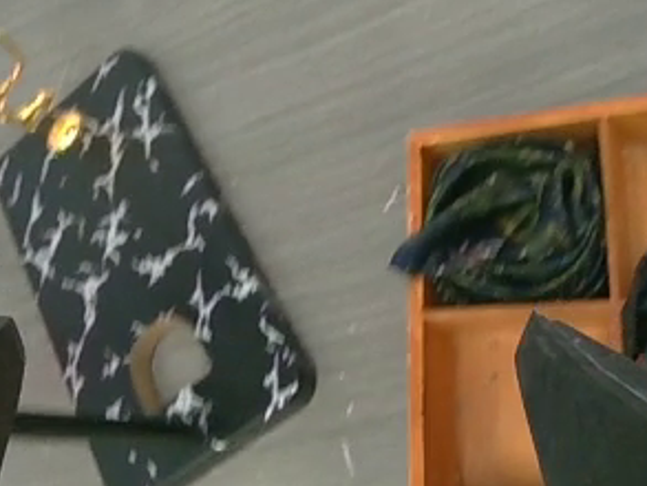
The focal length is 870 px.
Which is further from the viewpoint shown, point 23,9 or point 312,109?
point 23,9

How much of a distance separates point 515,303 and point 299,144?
17.8 centimetres

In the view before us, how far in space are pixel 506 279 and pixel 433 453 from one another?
8.5 centimetres

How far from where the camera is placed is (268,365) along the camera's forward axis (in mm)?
456

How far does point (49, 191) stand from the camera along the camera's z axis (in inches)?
21.92

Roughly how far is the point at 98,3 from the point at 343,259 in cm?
27.9

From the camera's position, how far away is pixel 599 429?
116 mm

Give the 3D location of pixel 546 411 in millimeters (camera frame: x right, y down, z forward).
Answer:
(35, 26, 138)

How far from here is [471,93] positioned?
1.508 feet

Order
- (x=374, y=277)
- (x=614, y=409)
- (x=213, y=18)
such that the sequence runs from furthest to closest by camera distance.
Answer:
1. (x=213, y=18)
2. (x=374, y=277)
3. (x=614, y=409)

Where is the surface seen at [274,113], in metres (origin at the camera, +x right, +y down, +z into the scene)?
(-0.029, -0.077, 0.513)

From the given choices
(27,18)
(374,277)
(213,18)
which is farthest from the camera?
(27,18)

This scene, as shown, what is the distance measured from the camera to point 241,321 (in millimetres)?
469

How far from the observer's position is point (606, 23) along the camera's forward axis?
1.431 ft

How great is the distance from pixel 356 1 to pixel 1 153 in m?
0.284

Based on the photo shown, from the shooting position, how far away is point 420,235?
36.3 centimetres

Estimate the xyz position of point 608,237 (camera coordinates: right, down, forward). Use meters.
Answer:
(0.117, -0.002, 0.362)

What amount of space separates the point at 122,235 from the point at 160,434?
0.139 m

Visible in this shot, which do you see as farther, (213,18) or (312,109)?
(213,18)

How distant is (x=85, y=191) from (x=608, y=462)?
473 millimetres

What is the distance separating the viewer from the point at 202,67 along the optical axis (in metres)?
0.546

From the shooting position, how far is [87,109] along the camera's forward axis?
0.558m
